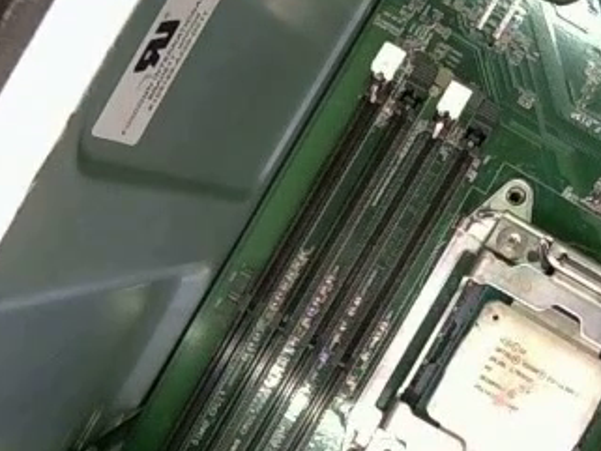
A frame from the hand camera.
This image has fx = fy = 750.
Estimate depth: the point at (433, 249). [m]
0.212
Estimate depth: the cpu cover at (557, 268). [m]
0.201
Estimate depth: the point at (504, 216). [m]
0.205
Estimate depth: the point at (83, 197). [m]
0.113
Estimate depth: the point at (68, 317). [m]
0.140
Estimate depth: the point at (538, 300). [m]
0.201
